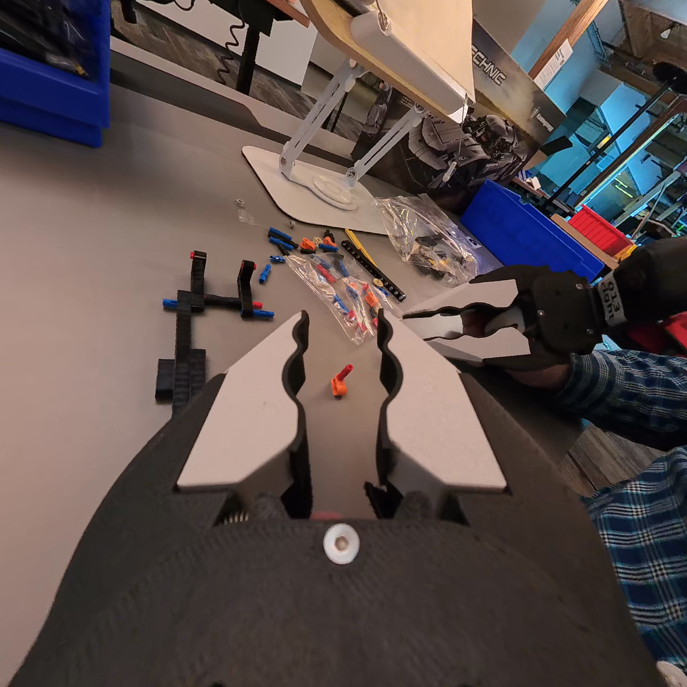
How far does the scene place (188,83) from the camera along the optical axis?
17.52 inches

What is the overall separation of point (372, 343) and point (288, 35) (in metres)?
4.994

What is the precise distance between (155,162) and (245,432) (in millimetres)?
326

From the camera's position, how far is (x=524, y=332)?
0.823 ft

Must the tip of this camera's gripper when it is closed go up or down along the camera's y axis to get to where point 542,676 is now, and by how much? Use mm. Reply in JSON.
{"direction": "down", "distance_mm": 58}

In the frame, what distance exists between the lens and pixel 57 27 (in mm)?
211

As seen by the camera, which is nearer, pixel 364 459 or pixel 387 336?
pixel 387 336

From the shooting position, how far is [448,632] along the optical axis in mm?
40

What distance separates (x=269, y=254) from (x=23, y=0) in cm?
22.3

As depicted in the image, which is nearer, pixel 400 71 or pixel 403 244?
pixel 400 71

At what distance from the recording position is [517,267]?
259 millimetres

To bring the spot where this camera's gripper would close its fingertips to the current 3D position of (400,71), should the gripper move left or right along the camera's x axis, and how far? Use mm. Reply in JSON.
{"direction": "right", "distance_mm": 57}

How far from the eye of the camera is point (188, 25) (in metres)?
3.119

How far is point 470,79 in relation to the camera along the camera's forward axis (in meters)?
0.390

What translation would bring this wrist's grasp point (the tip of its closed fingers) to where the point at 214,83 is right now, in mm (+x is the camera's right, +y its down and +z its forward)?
(-226, -439, 353)

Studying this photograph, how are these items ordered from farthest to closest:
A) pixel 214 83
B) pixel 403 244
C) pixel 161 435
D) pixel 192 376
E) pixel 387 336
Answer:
pixel 214 83 → pixel 403 244 → pixel 192 376 → pixel 387 336 → pixel 161 435

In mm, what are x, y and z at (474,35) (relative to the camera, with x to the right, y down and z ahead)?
(212, -497, 465)

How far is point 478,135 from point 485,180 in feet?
0.376

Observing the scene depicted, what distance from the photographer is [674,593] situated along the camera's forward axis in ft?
0.519

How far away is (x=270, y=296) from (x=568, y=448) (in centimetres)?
34.3

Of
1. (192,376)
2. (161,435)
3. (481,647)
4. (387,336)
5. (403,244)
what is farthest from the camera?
(403,244)

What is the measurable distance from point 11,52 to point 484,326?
17.20 inches

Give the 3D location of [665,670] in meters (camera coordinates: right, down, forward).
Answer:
(0.146, 0.148, 0.131)

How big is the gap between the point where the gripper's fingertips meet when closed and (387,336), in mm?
43

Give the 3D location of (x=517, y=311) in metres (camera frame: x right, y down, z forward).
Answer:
(0.162, -0.029, 0.269)

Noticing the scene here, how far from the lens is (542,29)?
4.848 metres
